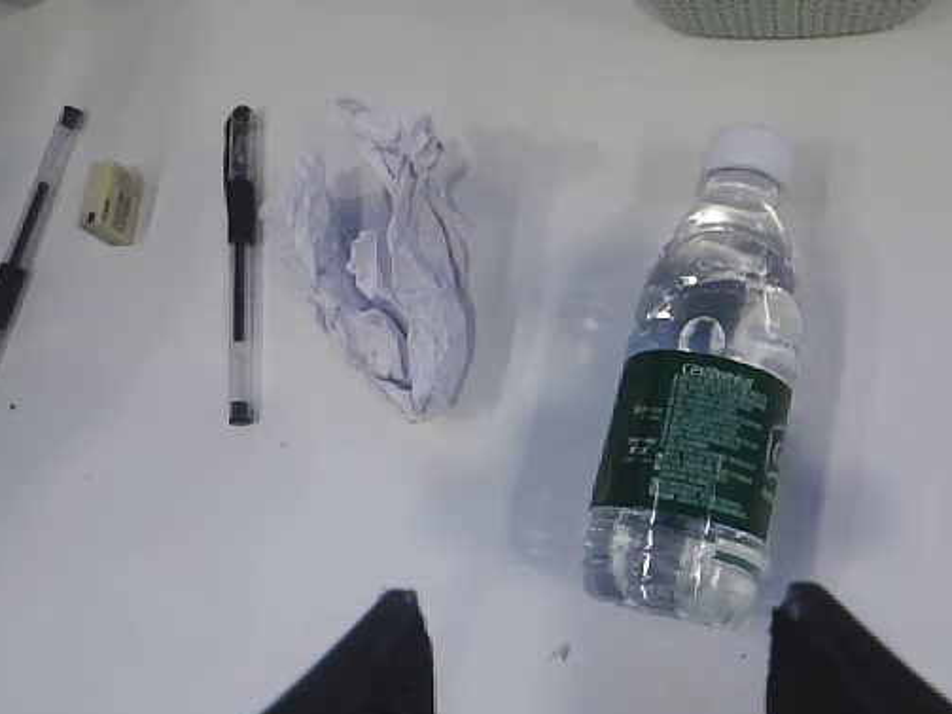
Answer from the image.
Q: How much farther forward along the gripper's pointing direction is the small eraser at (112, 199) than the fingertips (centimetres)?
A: The small eraser at (112, 199): 32.4 centimetres.
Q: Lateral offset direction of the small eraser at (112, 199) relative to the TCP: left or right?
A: From what I can see, left.
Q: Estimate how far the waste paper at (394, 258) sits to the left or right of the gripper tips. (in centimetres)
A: 6.9 centimetres to the left or so.
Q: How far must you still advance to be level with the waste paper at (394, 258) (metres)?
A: 0.239 metres along the approach axis.
